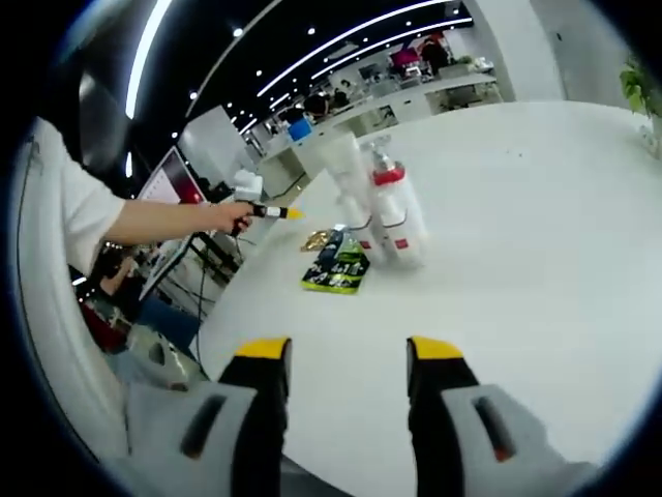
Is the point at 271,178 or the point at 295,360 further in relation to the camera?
the point at 271,178

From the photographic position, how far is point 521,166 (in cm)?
31.1

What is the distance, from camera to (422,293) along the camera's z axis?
0.817 feet

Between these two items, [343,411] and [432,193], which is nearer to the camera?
[343,411]

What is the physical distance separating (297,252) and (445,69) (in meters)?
3.339

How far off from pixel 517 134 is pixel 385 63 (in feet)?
18.190

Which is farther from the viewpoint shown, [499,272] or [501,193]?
[501,193]

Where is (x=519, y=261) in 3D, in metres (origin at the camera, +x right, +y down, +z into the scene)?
(0.212, 0.023, 0.202)

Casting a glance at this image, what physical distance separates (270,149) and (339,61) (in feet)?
10.858

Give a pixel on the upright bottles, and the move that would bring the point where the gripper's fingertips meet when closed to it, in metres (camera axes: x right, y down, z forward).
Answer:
(385, 212), offset (0.033, -0.089, 0.110)

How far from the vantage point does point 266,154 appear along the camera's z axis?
356.3 cm

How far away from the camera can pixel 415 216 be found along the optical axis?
25.3cm

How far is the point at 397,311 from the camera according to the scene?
248 mm

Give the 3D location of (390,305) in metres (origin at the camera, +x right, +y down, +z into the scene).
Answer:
(0.056, 0.079, 0.259)

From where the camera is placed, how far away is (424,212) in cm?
36.1

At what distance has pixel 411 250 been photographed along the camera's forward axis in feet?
0.848

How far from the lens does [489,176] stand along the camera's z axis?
1.117 feet

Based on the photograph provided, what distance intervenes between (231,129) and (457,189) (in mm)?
5106
